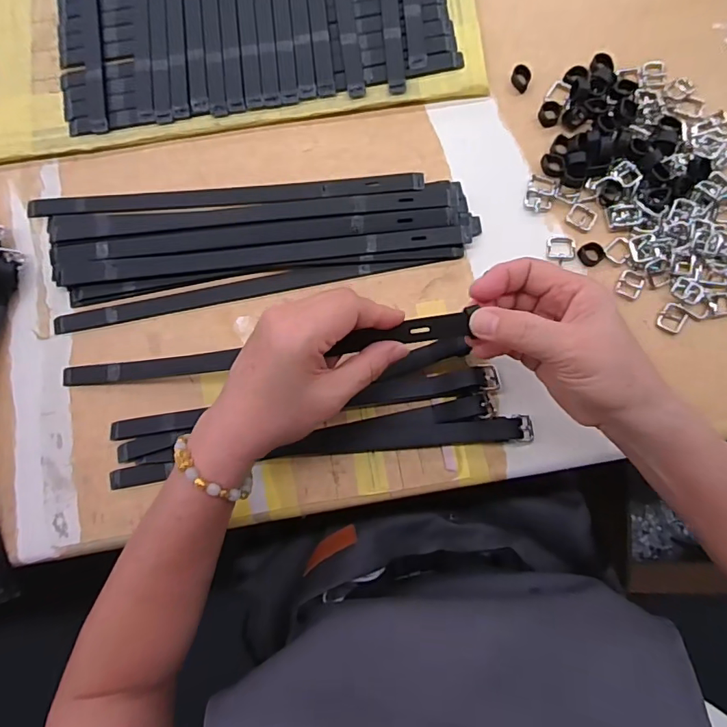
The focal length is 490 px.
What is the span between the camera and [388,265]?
409mm

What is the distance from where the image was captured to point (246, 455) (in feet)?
0.986

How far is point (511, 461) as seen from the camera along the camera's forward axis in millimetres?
379

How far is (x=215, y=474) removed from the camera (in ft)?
0.983

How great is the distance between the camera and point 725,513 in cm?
29.8

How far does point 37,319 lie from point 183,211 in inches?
6.16

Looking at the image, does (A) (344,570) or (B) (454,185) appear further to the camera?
(A) (344,570)

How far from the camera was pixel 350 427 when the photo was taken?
0.392 meters

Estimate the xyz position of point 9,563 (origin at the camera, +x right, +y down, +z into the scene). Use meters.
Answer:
(-0.283, 0.160, 0.389)

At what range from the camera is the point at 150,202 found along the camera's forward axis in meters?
0.431

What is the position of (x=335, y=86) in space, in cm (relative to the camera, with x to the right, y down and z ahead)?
(-2.5, -24.2, 42.6)

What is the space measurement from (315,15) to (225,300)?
0.879 feet

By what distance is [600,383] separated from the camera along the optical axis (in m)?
0.285

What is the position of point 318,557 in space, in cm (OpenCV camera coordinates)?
(-4.4, 18.9, 47.4)

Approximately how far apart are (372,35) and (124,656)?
51.7cm

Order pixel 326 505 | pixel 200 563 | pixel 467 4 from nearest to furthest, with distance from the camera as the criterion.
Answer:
1. pixel 200 563
2. pixel 326 505
3. pixel 467 4

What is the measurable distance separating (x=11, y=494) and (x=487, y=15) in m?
0.578

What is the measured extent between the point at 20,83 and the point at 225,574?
1.830ft

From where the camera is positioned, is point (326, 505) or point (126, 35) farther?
point (126, 35)

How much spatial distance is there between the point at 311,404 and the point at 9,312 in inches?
12.32

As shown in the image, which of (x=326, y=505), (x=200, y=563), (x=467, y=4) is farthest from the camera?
(x=467, y=4)

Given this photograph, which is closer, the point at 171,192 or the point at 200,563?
the point at 200,563

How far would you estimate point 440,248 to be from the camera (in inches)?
15.82
